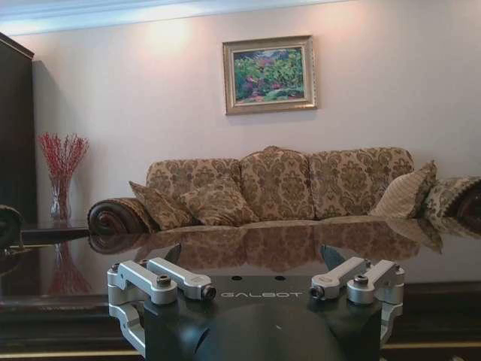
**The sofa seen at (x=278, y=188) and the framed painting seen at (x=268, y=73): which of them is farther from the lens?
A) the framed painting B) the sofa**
A

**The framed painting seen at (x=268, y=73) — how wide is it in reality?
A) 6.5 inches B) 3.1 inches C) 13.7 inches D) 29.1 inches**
D

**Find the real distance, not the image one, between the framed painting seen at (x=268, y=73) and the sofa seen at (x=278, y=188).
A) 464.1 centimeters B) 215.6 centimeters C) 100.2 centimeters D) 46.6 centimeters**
C

